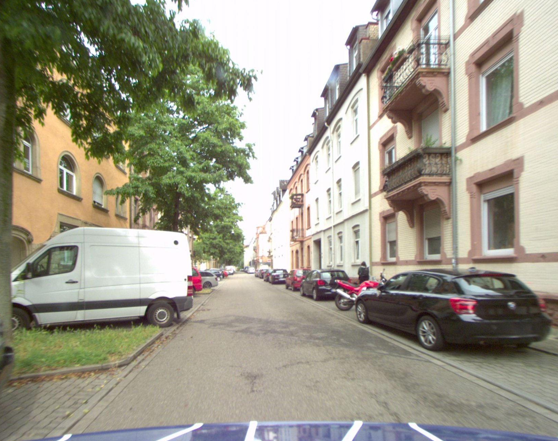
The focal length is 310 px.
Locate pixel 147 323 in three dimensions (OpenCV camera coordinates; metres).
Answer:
(-3.42, 2.66, 7.47)

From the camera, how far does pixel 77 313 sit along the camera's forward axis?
6961mm

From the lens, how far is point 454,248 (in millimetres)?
9714

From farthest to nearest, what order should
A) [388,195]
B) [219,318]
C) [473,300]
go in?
[388,195], [219,318], [473,300]

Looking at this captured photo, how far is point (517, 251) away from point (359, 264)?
9.15m

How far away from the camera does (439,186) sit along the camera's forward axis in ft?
33.3

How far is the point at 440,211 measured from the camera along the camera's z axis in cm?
1093

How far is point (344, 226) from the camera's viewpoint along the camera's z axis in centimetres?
1952

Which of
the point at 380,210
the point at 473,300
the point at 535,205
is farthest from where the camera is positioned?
the point at 380,210

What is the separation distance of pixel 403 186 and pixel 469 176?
2.07m

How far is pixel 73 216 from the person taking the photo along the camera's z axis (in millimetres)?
15116

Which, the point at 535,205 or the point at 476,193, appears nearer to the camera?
the point at 535,205

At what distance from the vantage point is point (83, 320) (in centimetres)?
703

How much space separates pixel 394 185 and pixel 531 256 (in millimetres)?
5099

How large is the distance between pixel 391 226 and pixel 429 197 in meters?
4.28

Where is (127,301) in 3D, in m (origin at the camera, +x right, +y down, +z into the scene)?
(-3.81, 2.01, 7.28)

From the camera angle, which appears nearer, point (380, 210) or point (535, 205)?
point (535, 205)

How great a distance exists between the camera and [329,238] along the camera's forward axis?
23261 millimetres

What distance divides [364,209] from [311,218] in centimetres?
1268

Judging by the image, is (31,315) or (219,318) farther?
(219,318)

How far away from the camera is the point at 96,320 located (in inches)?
268

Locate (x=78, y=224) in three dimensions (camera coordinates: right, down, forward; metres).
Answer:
(-10.54, 0.18, 15.56)

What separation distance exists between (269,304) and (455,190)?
840 cm
